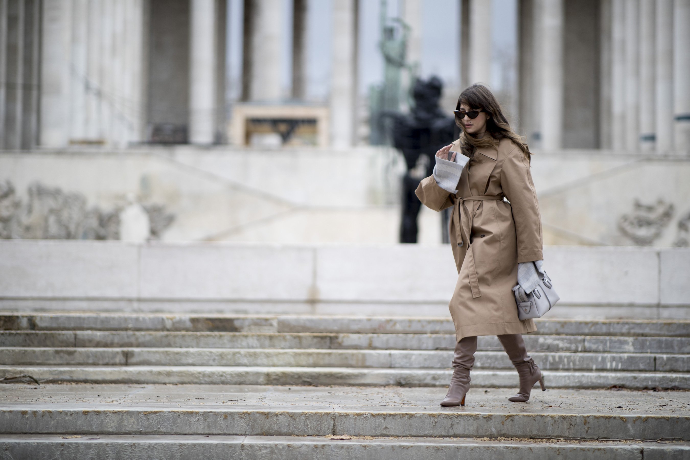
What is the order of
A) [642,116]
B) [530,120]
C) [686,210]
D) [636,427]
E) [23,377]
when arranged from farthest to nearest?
[530,120]
[642,116]
[686,210]
[23,377]
[636,427]

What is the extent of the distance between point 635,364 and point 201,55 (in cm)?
5241

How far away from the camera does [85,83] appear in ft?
178

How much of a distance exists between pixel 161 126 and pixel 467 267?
49.8 m

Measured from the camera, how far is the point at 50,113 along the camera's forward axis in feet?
168

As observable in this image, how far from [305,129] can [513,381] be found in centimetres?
5028

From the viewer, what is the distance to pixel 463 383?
8484 millimetres

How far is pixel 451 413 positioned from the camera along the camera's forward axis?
8039 mm

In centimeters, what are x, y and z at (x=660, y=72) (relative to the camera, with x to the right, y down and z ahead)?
(1257, -627, 5322)

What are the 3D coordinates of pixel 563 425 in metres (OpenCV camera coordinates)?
(1.30, 1.17, 7.96)

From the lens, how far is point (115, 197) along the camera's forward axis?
128 ft

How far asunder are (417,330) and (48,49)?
41.9 metres

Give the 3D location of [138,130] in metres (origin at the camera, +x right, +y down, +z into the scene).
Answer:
(-10.08, -4.83, 65.19)

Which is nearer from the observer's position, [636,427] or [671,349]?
[636,427]

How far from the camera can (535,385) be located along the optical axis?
35.5 feet

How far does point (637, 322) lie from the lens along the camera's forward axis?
502 inches

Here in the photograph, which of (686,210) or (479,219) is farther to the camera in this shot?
(686,210)

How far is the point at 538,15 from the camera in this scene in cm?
6303

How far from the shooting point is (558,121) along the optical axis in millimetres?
61562

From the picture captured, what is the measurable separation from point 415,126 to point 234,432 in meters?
12.9

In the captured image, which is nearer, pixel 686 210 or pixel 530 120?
pixel 686 210

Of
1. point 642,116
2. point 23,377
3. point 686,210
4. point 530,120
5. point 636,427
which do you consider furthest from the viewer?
point 530,120

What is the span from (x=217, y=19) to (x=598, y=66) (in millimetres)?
22566
